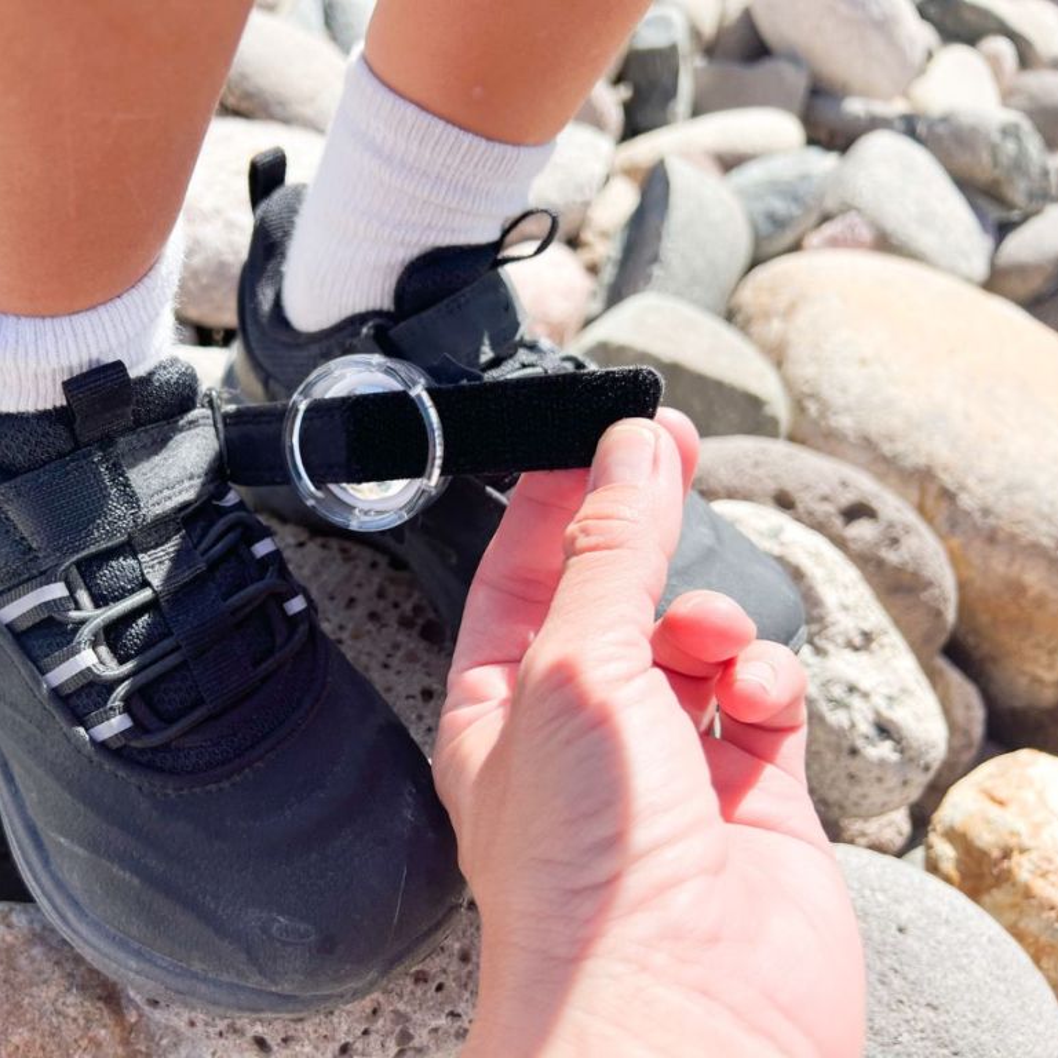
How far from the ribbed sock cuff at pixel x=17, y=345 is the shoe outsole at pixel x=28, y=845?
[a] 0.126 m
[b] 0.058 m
[a] 0.126 m
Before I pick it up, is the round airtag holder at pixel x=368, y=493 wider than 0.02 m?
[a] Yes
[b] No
[a] Yes
